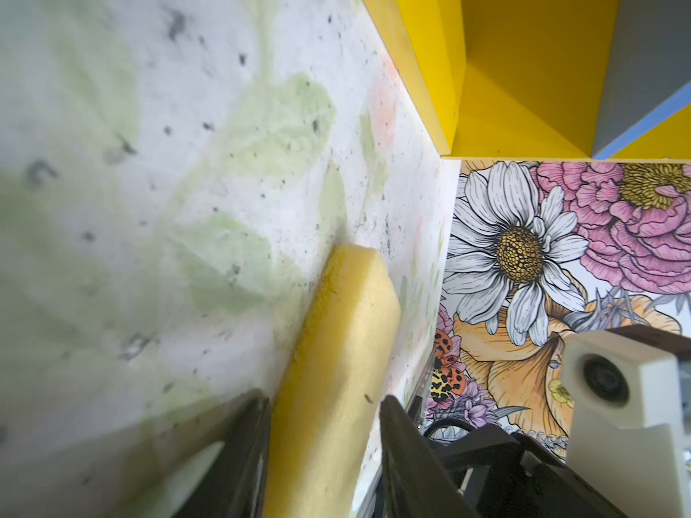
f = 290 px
range to point (667, 97) = 0.177 m
point (182, 484)–point (389, 30) distance = 0.173 m
point (389, 30) distance from lens = 0.132 m
camera range to point (355, 148) = 0.131 m
